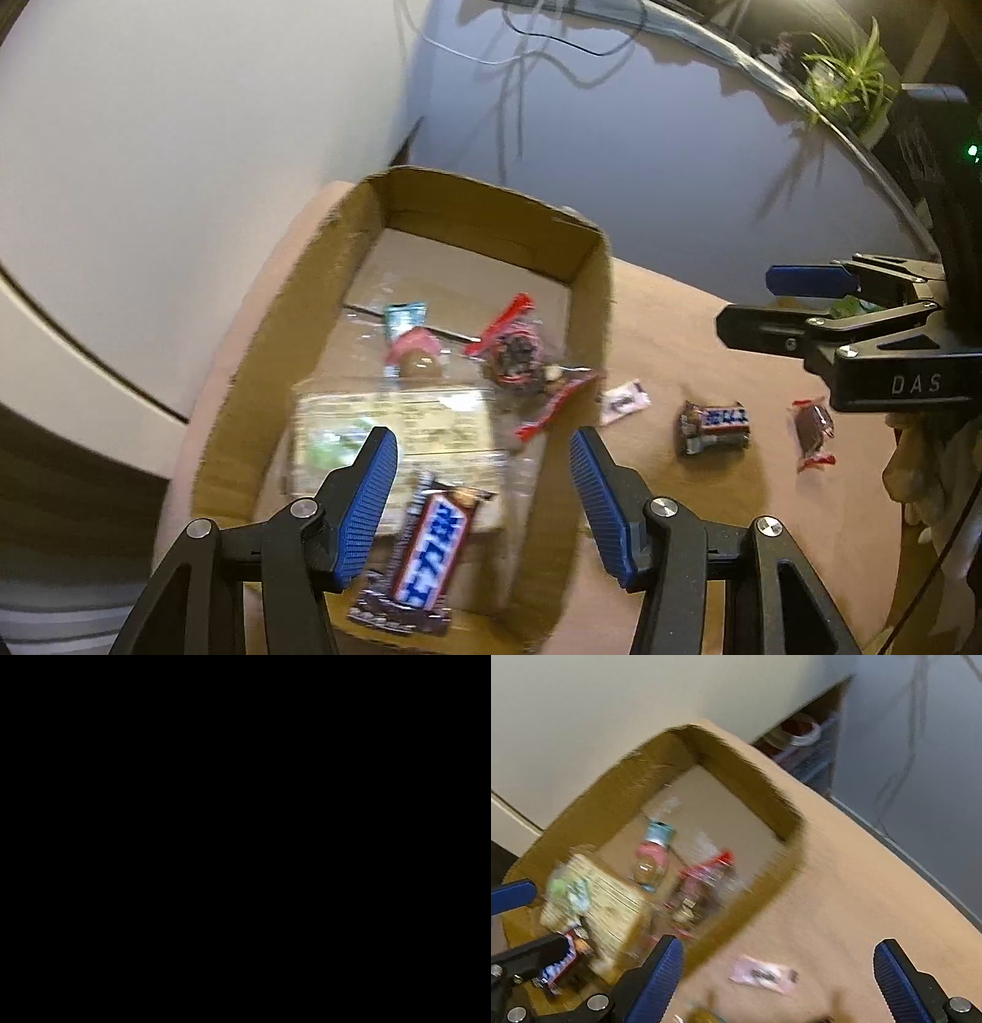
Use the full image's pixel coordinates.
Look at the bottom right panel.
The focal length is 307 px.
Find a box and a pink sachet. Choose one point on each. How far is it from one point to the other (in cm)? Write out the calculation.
Box: pixel (745, 762), depth ≈ 22.7 cm
Pink sachet: pixel (764, 975), depth ≈ 22.1 cm
Difference in the image plane ≈ 16.4 cm
Depth difference = 22.7 - 22.1 = 0.6 cm
Straight-line distance = √(difference in the image plane² + depth difference²) = √(16.4² + 0.6²) = 16.4 cm
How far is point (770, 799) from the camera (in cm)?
23.0
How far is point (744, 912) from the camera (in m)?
0.22
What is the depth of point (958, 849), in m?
0.68
